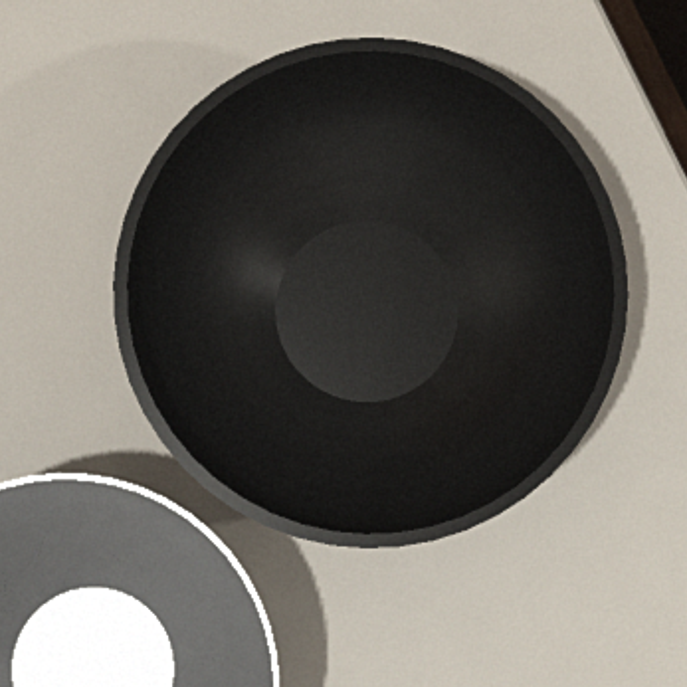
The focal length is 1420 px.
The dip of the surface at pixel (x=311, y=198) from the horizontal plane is 34°.
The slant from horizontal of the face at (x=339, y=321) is 0°.
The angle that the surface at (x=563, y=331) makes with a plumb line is 40°.
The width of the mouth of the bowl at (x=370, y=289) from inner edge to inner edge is 111mm.
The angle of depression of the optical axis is 84°.
